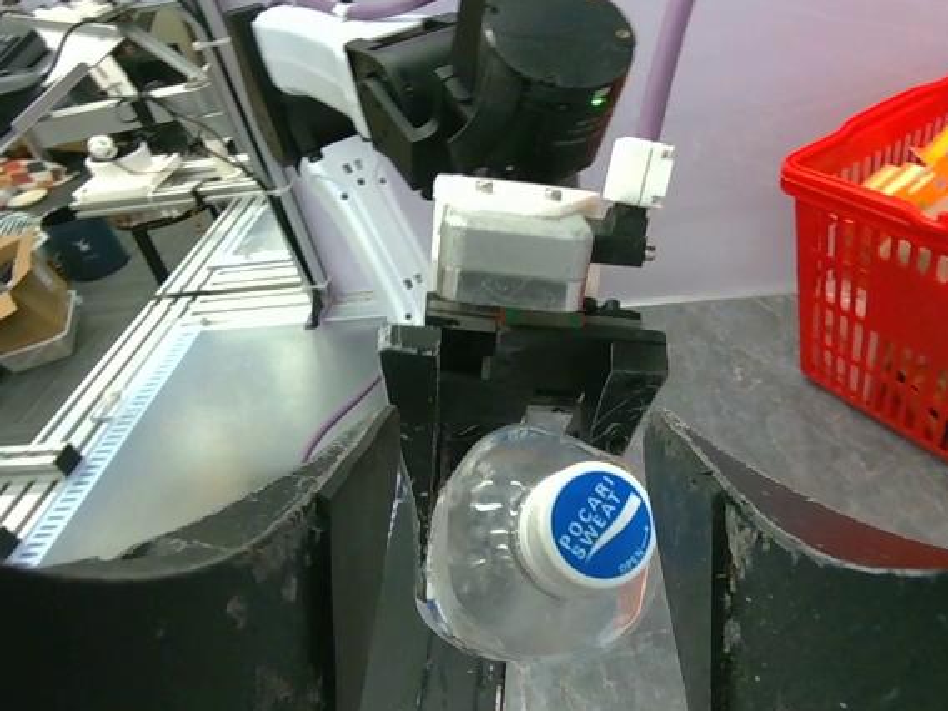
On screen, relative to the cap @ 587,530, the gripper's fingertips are higher.
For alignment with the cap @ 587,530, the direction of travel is right.
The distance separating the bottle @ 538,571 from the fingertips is 3.8 cm.
